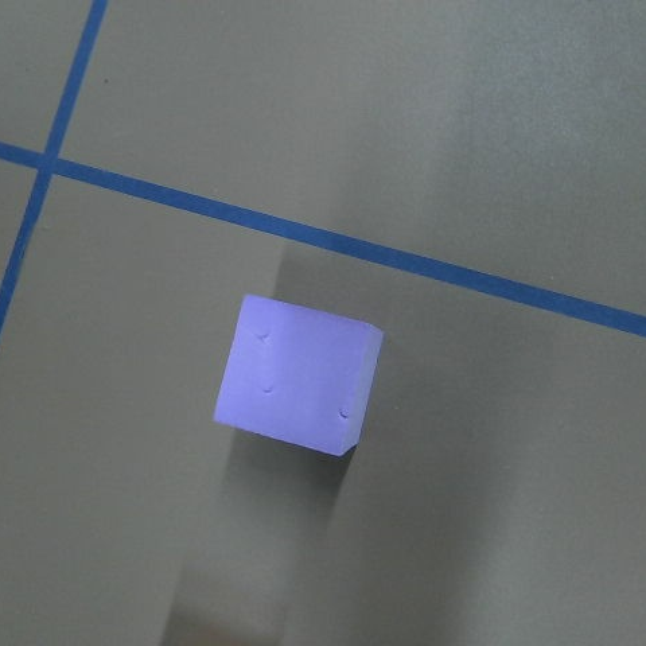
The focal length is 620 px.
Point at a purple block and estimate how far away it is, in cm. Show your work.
Position in the image: (300, 362)
Opposite edges: (282, 440), (315, 310)
Size in the image = √((315 - 282)² + (440 - 310)²) = 134 px
Physical size ≈ 6.0 cm
Depth = focal length × physical size / size in the image = 620 × 6.0 / 134 = 27.8 cm
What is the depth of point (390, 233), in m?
0.337
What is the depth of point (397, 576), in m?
0.323
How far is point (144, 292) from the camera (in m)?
0.359
